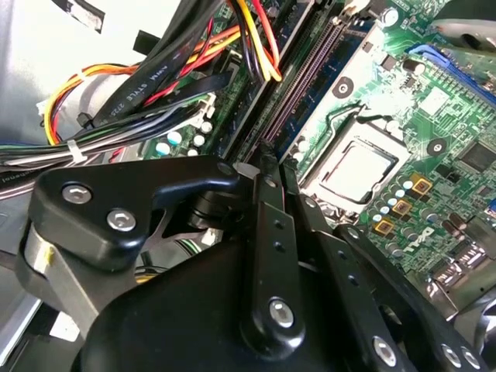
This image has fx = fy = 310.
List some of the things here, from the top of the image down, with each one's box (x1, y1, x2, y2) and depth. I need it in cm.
- black cable bundle: [93, 0, 224, 127], 9.6 cm
- green motherboard: [199, 0, 496, 275], 18.3 cm
- blue cable: [405, 44, 496, 108], 14.4 cm
- black cable bundle: [0, 71, 231, 174], 11.7 cm

